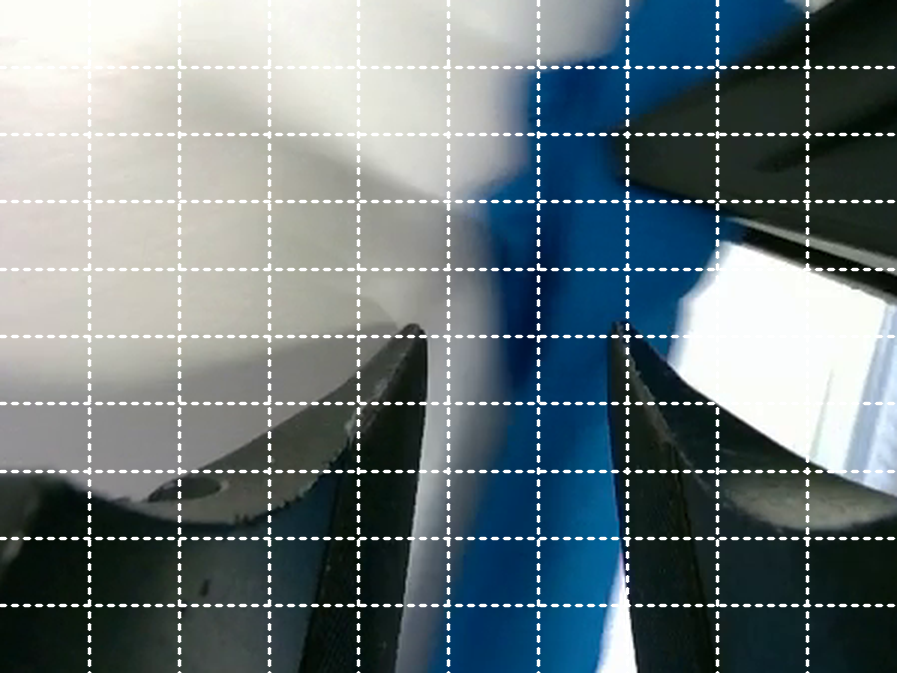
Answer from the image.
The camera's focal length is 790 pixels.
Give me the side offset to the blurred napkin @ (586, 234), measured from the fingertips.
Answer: right by 0.016 m
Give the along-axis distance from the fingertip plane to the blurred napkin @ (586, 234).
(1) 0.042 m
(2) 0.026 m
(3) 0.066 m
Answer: (2)
